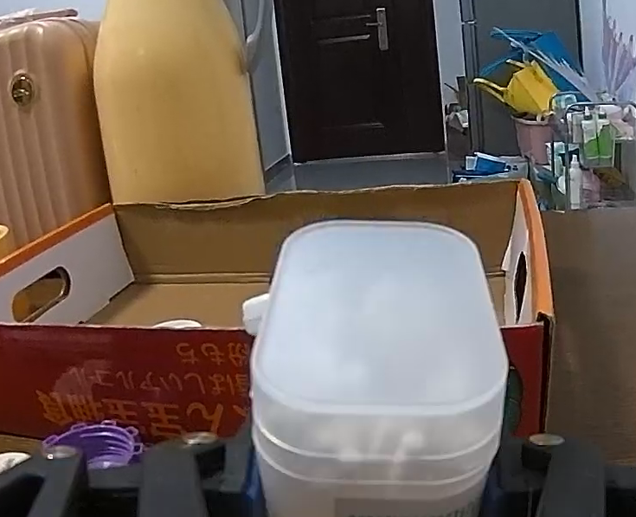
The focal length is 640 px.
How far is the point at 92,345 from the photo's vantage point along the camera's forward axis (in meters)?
0.268

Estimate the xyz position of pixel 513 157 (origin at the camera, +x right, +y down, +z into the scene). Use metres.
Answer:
(0.894, -0.468, 2.845)

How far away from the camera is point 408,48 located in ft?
14.429

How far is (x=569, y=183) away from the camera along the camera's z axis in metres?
1.908

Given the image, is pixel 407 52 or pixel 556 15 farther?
pixel 407 52

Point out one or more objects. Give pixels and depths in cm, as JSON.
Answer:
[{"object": "box", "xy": [95, 371], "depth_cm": 27.4}, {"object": "upright translucent swab container", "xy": [381, 328], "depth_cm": 9.9}]

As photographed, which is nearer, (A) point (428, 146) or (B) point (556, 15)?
(B) point (556, 15)

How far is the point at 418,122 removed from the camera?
455.3 cm

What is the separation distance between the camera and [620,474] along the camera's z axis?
0.088m

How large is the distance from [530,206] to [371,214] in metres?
0.132

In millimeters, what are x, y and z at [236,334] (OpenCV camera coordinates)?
(-31, 29, 245)

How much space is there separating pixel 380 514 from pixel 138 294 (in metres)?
0.435

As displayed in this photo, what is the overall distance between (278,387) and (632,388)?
25.5 centimetres

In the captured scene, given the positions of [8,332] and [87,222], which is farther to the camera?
[87,222]

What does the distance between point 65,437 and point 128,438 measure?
0.108 ft

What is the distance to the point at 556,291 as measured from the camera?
41.0cm

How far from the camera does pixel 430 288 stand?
106 mm

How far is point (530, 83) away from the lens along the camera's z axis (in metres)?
2.455
